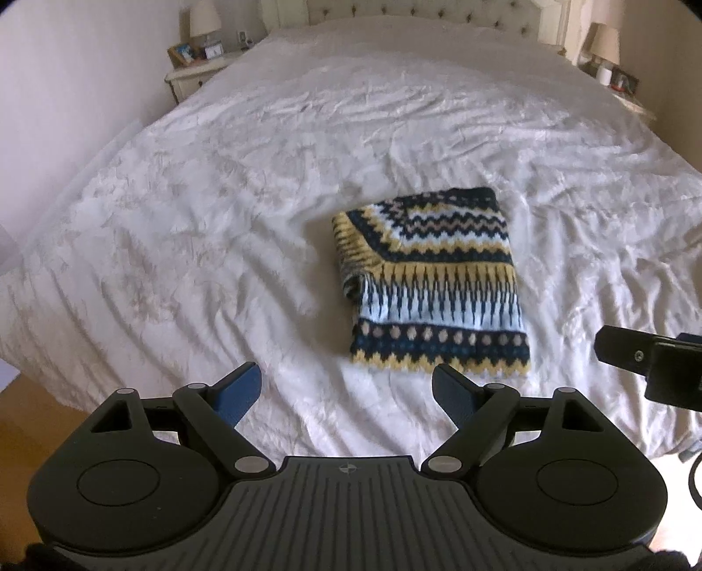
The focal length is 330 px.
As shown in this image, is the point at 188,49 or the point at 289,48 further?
the point at 188,49

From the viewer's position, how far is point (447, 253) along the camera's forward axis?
1.198ft

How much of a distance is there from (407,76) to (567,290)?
0.76 metres

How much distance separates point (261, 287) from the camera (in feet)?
1.25

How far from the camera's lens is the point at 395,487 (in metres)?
0.06

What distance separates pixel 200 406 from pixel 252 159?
0.56 meters

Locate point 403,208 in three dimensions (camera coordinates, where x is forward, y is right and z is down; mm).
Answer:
(417, 72, -114)

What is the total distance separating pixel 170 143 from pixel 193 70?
3.579 ft

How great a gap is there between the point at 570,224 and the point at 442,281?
0.29 m

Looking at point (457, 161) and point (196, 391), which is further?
point (457, 161)

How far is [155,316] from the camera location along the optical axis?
35.8 centimetres

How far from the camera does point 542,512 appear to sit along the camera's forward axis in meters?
0.04

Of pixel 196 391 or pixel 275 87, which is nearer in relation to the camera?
pixel 196 391

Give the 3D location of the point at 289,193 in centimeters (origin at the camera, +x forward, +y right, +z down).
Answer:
(48.6, -9.0, -15.7)

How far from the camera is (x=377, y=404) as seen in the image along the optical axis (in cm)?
31.9

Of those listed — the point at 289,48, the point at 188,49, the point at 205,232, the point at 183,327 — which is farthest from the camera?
the point at 188,49

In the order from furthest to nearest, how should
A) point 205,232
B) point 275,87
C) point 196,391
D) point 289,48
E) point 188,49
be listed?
point 188,49 > point 289,48 > point 275,87 > point 205,232 > point 196,391

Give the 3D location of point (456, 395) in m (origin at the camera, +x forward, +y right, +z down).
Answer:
(0.114, 0.040, 0.037)

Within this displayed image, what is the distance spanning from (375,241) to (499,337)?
17.7 centimetres

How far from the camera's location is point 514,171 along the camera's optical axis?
1.687 feet

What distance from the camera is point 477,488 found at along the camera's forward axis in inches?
2.06

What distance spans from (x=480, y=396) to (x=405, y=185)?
1.476ft

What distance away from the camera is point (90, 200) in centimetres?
47.7
